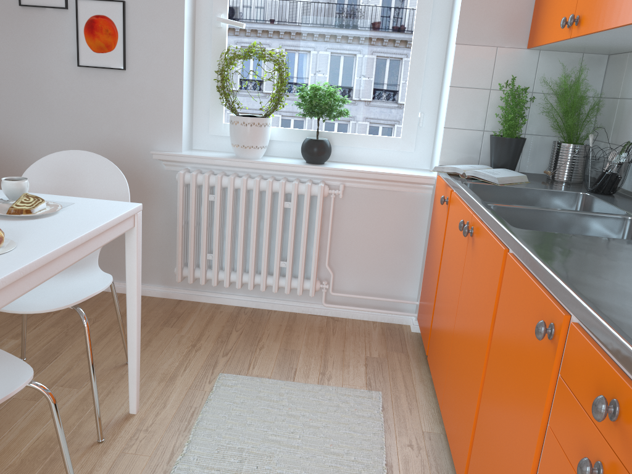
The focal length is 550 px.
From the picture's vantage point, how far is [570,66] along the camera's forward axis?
8.00 ft

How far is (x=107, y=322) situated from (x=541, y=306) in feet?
6.97

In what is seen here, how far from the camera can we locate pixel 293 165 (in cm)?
270

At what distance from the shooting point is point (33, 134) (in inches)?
113

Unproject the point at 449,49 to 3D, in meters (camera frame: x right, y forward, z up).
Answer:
(0.72, 2.64, 0.88)

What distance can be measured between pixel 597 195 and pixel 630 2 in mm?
763

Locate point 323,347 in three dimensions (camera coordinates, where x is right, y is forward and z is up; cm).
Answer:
(11, 257, -55)

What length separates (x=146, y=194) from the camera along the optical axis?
9.48ft

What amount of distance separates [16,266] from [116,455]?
88 cm

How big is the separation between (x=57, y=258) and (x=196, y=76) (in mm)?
1808

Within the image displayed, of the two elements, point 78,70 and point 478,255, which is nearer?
point 478,255

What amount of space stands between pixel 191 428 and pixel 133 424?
20 cm

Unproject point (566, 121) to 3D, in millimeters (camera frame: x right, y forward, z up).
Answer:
(1095, 2246, 448)

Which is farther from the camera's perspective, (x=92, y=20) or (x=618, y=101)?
(x=92, y=20)

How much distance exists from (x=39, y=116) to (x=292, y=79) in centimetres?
133

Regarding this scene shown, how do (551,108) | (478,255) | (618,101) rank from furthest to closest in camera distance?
(551,108)
(618,101)
(478,255)

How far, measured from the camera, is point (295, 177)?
2.77 meters

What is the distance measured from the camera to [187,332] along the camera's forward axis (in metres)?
2.62

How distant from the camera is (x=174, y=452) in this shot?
1780 millimetres

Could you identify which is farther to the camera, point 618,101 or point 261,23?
point 261,23

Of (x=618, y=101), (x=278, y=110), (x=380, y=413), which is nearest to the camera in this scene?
(x=380, y=413)

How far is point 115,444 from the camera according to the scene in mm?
1800

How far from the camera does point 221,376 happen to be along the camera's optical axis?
2238 mm
